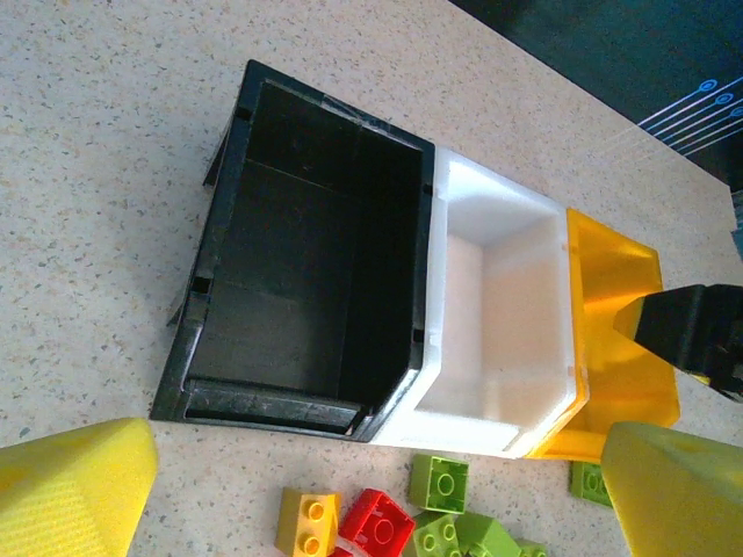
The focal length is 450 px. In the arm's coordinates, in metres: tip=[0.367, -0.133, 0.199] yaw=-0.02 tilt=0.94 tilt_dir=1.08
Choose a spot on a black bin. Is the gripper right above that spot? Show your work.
Black bin: pixel (302, 279)
Spot straight below the gripper: (197, 434)
Error right in the picture: about 0.053 m
Error up in the picture: about 0.098 m
Picture right, in the arm's axes = (cos(yaw), sin(yaw)) = (cos(-0.02), sin(-0.02)) = (1.000, -0.020)
Picture up, in the arm's axes = (-sin(yaw), cos(yaw)) = (0.020, 1.000)
Move = error right * picture right + error up * picture up = 0.053 * (1.000, -0.020) + 0.098 * (0.020, 1.000) = (0.055, 0.097) m
New position = tip + move = (0.367, -0.133) + (0.055, 0.097) = (0.422, -0.036) m
Length of the move = sqrt(0.055^2 + 0.097^2) = 0.112 m
Lined up (within 0.02 m)? 0.112 >= 0.02, so no
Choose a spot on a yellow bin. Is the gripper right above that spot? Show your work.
Yellow bin: pixel (610, 290)
Spot straight below the gripper: (197, 434)
Error right in the picture: about 0.332 m
Error up in the picture: about 0.127 m
Picture right, in the arm's axes = (cos(yaw), sin(yaw)) = (cos(-0.02), sin(-0.02)) = (1.000, -0.020)
Picture up, in the arm's axes = (-sin(yaw), cos(yaw)) = (0.020, 1.000)
Move = error right * picture right + error up * picture up = 0.332 * (1.000, -0.020) + 0.127 * (0.020, 1.000) = (0.335, 0.120) m
New position = tip + move = (0.367, -0.133) + (0.335, 0.120) = (0.702, -0.013) m
Length of the move = sqrt(0.335^2 + 0.120^2) = 0.356 m
Lined up (within 0.02 m)? 0.356 >= 0.02, so no
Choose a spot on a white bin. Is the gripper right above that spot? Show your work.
White bin: pixel (499, 325)
Spot straight below the gripper: (197, 434)
Error right in the picture: about 0.209 m
Error up in the picture: about 0.083 m
Picture right, in the arm's axes = (cos(yaw), sin(yaw)) = (cos(-0.02), sin(-0.02)) = (1.000, -0.020)
Picture up, in the arm's axes = (-sin(yaw), cos(yaw)) = (0.020, 1.000)
Move = error right * picture right + error up * picture up = 0.209 * (1.000, -0.020) + 0.083 * (0.020, 1.000) = (0.211, 0.079) m
New position = tip + move = (0.367, -0.133) + (0.211, 0.079) = (0.578, -0.054) m
Length of the move = sqrt(0.211^2 + 0.079^2) = 0.225 m
Lined up (within 0.02 m)? 0.225 >= 0.02, so no
